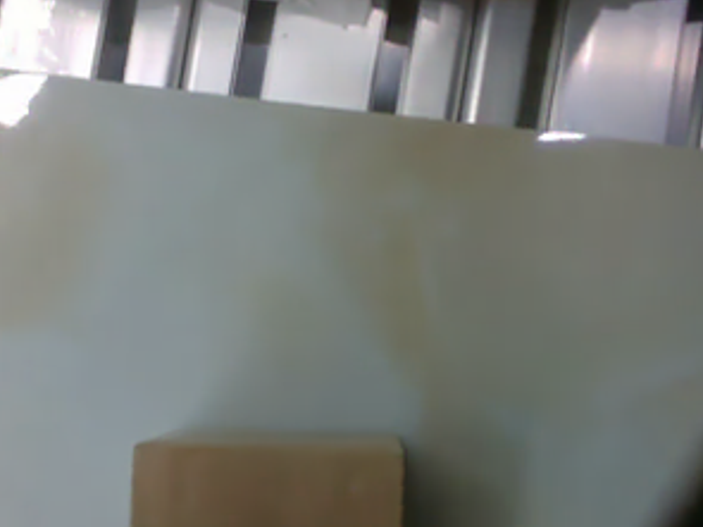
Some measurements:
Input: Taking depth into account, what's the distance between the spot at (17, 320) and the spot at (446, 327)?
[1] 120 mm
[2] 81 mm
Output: [1] 120 mm
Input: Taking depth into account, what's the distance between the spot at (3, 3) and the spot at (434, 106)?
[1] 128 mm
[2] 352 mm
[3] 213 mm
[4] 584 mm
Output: [1] 128 mm
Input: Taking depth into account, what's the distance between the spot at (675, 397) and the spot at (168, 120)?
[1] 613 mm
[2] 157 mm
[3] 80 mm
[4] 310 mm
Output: [2] 157 mm
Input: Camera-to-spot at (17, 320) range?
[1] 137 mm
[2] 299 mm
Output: [2] 299 mm
